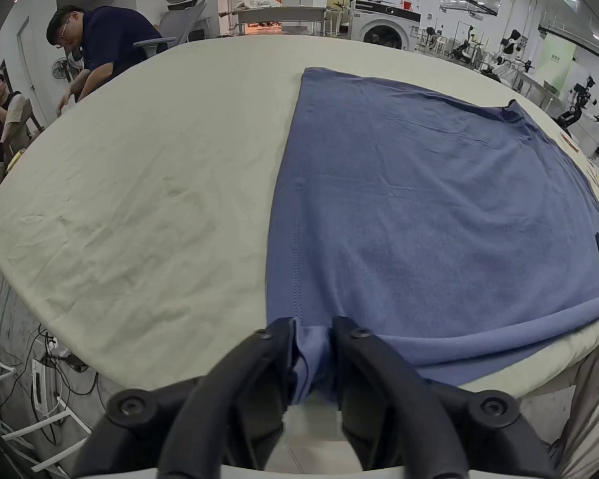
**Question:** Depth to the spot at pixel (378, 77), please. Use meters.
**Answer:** approx. 0.345 m

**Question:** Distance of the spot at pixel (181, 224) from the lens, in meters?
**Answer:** approx. 0.152 m

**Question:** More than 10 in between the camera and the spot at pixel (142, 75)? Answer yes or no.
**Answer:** yes

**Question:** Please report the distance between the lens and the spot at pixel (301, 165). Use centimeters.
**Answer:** approx. 18.6 cm

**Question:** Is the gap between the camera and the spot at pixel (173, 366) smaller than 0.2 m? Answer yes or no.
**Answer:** yes

